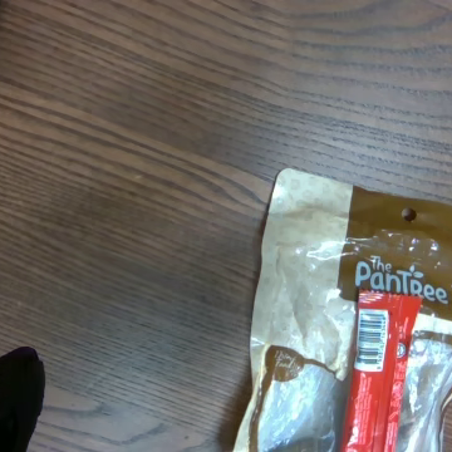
Seen from the wrist camera, the red packet located at (387, 309) is offset from the fingertips by 71 mm right.
Measured along the approach axis, the fingertips are short of the red packet located at (387, 309) by 102 mm.
